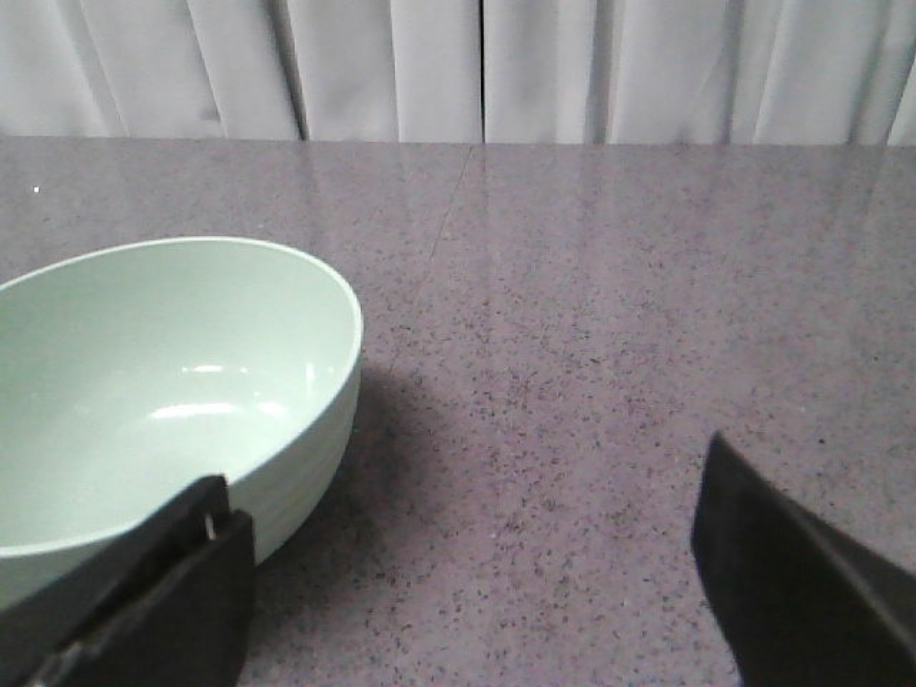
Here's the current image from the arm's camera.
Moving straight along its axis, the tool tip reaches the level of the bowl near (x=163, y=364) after 9.8 inches.
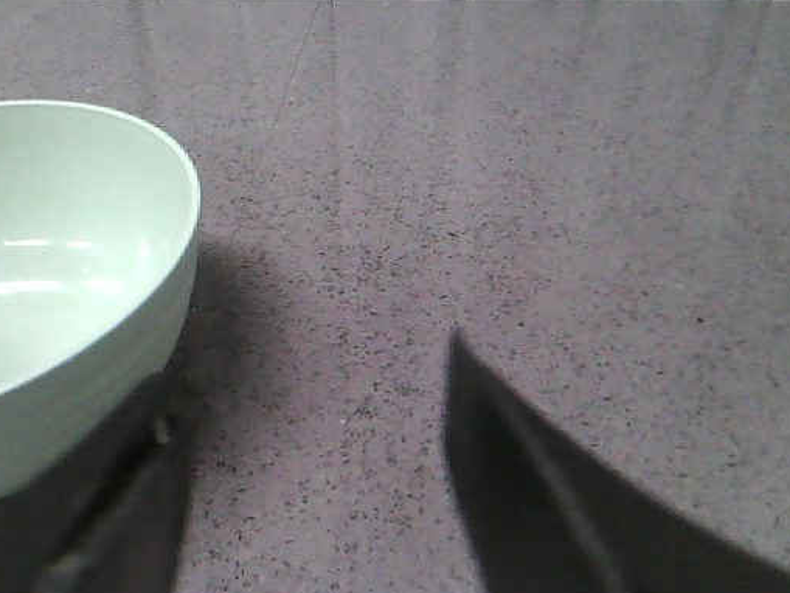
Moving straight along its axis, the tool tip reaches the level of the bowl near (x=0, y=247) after 9.9 inches.
